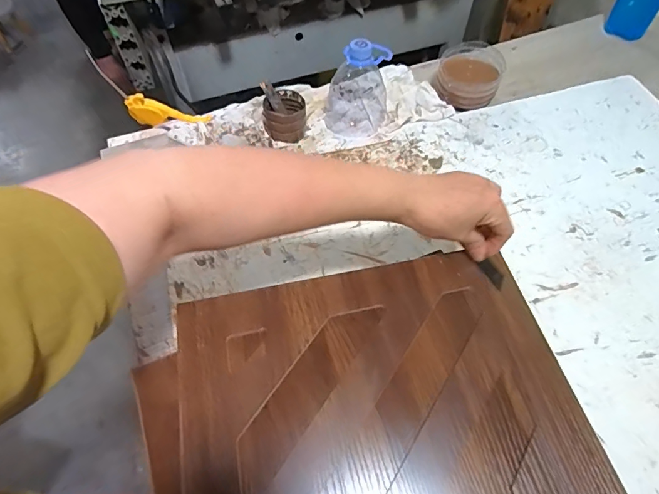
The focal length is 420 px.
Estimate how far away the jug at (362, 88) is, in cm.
64.6
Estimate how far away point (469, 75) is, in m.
0.675
